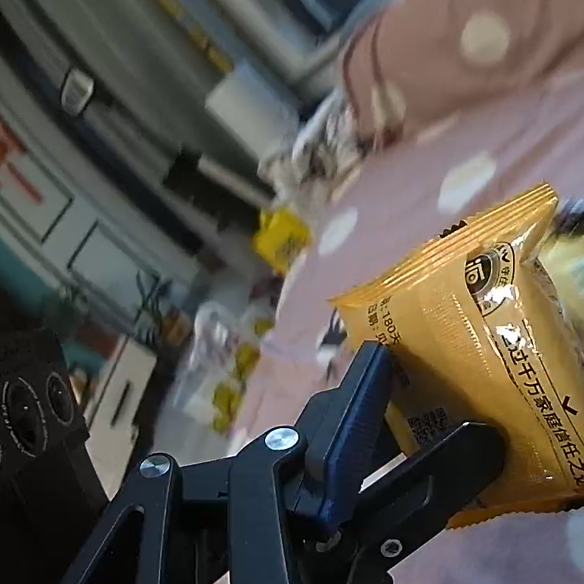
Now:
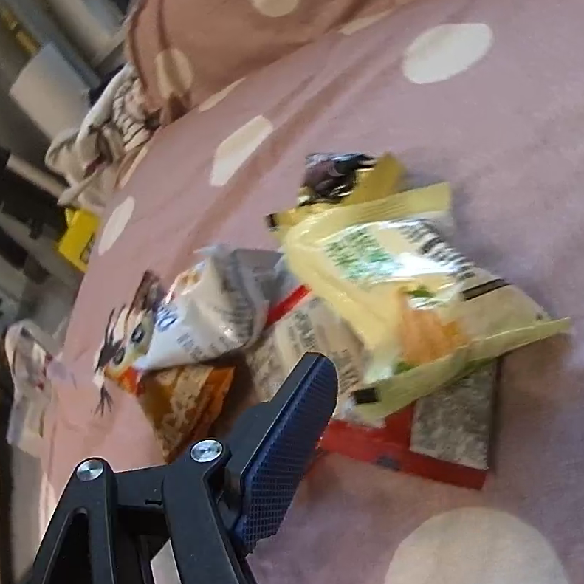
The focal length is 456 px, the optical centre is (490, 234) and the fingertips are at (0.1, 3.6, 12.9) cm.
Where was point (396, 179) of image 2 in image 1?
out of view
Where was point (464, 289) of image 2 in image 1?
out of view
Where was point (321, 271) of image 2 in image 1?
[568, 286]
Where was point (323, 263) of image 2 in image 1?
[570, 280]
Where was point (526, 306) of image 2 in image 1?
out of view
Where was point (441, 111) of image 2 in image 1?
out of view
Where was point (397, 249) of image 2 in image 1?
out of view
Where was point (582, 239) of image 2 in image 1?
out of view
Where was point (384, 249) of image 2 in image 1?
out of view
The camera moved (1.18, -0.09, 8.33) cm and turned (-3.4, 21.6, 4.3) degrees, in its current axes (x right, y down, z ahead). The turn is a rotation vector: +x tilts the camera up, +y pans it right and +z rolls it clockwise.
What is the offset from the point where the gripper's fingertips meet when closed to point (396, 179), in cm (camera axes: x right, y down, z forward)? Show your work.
Same point in image 1: out of view, so can't triangulate
Depth ≈ 18.5 cm
Right of the camera = (x - centre x) * depth / focal length = (396 - 490) * 18.5 / 456 = -3.8 cm
Down from the camera = (y - centre y) * depth / focal length = (179 - 234) * 18.5 / 456 = -2.2 cm
Offset = (right, down, depth) - fingertips = (-3.8, -2.2, 18.5) - (0.1, 3.6, 12.9) = (-3.9, -5.8, 5.6) cm
Would the fingertips close on that exact spot? no
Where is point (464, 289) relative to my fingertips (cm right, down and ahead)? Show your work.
Same point in image 1: out of view, so can't triangulate
Depth ≈ 15.0 cm
Right of the camera = (x - centre x) * depth / focal length = (464 - 490) * 15.0 / 456 = -0.9 cm
Down from the camera = (y - centre y) * depth / focal length = (289 - 234) * 15.0 / 456 = 1.8 cm
Offset = (right, down, depth) - fingertips = (-0.9, 1.8, 15.0) - (0.1, 3.6, 12.9) = (-1.0, -1.8, 2.1) cm
Would the fingertips close on that exact spot? no
